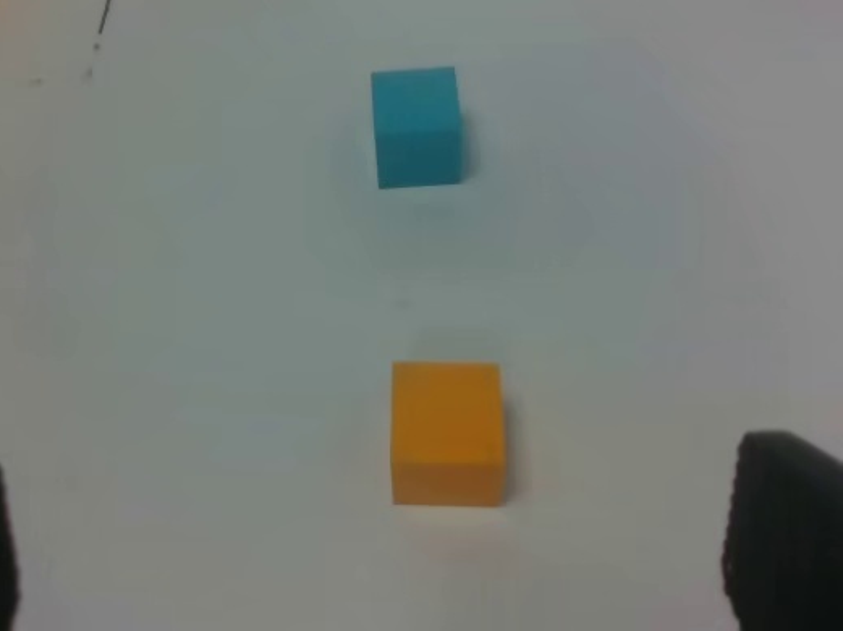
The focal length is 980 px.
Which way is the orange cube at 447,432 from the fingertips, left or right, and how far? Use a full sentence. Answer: The sideways correction needed to align the end effector with the orange cube at 447,432 is 45mm right.
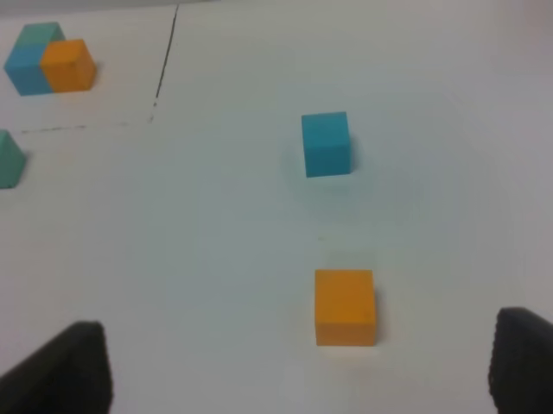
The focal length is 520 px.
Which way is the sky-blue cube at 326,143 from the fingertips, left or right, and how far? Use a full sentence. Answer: The sideways correction needed to align the end effector with the sky-blue cube at 326,143 is 48mm right.
